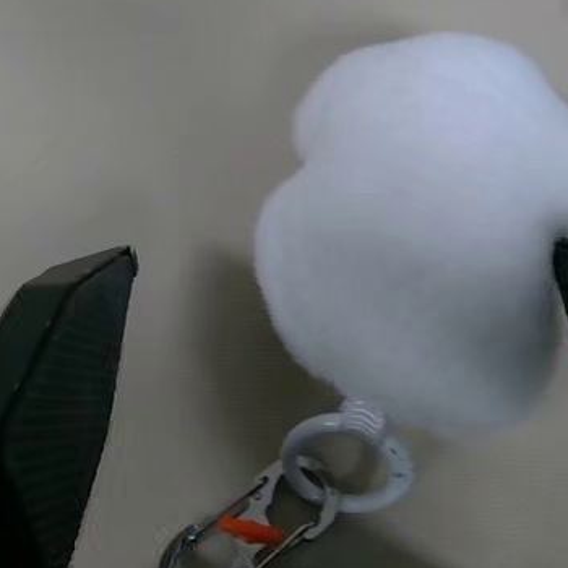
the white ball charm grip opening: 4.1 centimeters
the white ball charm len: 6.1 centimeters
